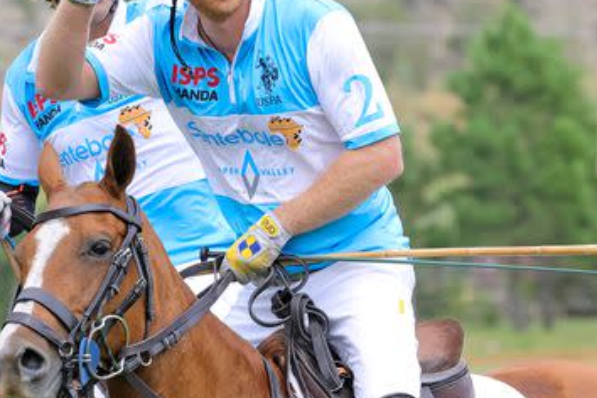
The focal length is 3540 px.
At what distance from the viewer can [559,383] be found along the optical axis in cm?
1309

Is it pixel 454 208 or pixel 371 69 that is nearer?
pixel 371 69

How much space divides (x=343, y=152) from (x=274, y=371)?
74cm

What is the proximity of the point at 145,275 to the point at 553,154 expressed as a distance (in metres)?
56.0

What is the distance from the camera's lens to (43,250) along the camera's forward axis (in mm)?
9607

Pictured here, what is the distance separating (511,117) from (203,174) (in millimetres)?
53288

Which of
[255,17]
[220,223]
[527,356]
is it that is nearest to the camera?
[255,17]

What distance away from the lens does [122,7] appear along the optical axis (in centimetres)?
1452

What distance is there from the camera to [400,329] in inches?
440

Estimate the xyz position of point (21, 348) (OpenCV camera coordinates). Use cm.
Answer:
(-72, 39, 918)

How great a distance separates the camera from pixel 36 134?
1418 cm

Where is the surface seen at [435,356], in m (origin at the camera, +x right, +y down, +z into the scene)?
(0.47, 0.54, 12.02)

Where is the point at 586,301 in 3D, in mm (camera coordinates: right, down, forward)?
(5479, 1944, 67569)

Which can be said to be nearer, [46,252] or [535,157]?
[46,252]

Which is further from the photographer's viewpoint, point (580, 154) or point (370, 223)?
point (580, 154)

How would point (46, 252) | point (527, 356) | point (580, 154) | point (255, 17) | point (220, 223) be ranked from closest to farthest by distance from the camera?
point (46, 252)
point (255, 17)
point (220, 223)
point (527, 356)
point (580, 154)

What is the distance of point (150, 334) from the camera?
33.1ft

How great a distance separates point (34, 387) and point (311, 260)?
2.33 meters

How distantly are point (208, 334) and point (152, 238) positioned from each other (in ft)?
1.68

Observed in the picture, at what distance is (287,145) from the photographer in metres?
11.4

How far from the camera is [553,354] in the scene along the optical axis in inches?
2139

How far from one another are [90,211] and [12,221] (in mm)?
3910

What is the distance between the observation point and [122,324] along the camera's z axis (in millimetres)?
9847
